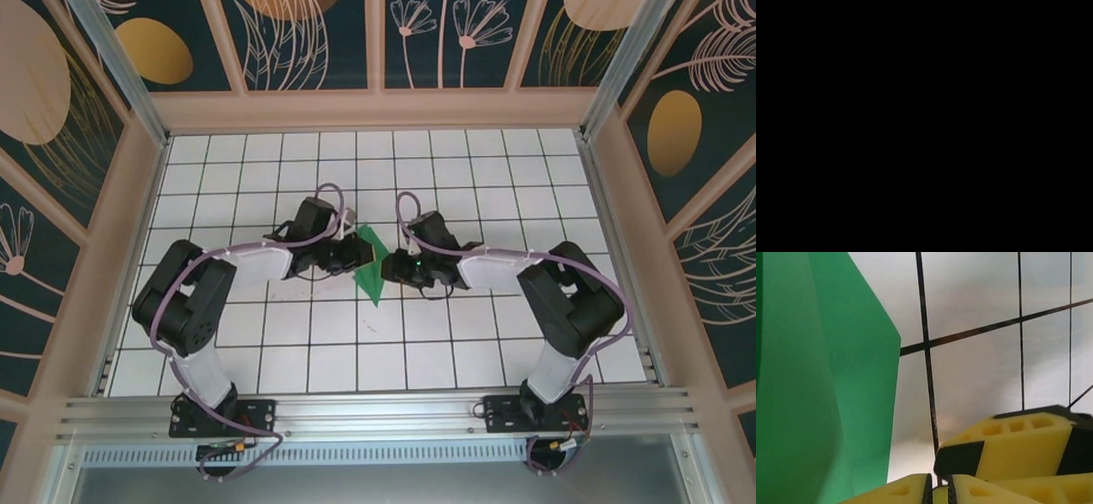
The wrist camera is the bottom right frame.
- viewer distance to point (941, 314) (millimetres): 171
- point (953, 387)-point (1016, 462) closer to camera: point (1016, 462)
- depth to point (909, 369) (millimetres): 158
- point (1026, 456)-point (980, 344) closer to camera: point (1026, 456)
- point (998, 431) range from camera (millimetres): 162
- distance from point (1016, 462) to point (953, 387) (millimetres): 54
